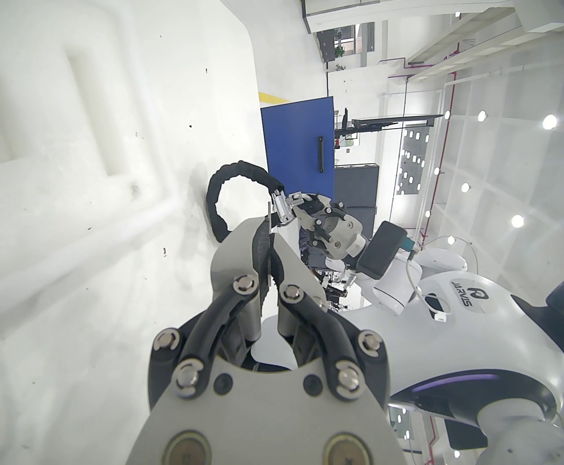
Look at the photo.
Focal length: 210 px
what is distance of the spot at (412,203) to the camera Looks like 648.4 centimetres.
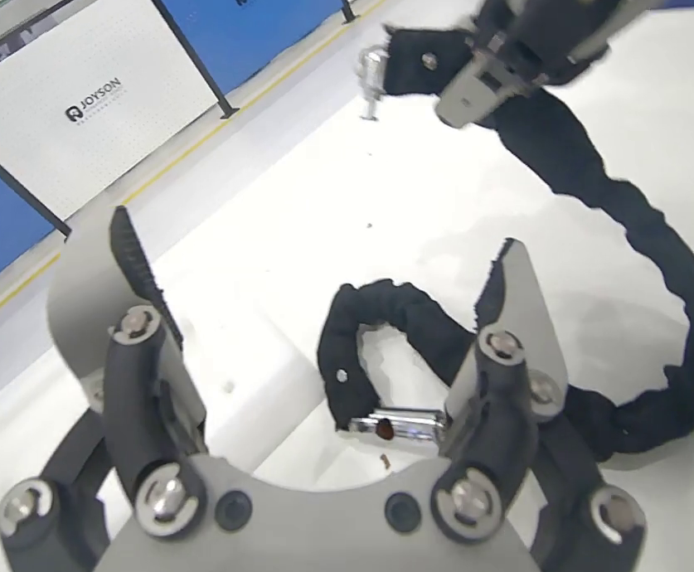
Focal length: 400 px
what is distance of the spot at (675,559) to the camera Looks like 15.3 centimetres.
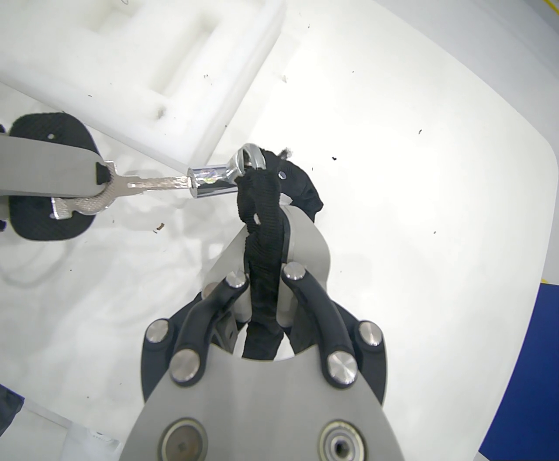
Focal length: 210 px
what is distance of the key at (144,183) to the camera Looks like 10.8 centimetres.
